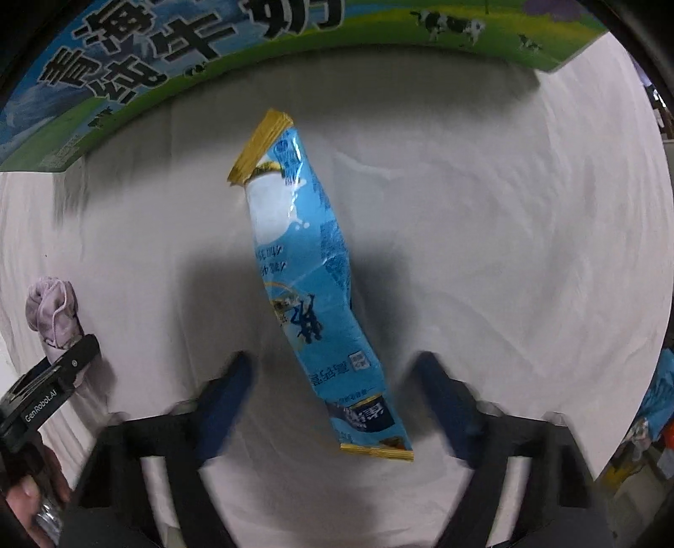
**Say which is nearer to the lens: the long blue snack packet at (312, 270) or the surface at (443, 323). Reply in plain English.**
The long blue snack packet at (312, 270) is closest.

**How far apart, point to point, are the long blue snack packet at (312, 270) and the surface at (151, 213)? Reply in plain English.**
I get 3.7 inches.

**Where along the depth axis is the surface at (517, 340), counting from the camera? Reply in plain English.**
I'd estimate 3.9 inches.

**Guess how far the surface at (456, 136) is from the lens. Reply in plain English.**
The surface at (456, 136) sits about 3.3 inches away.

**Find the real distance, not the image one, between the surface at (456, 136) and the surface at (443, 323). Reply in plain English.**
About 3.1 inches, straight-line.

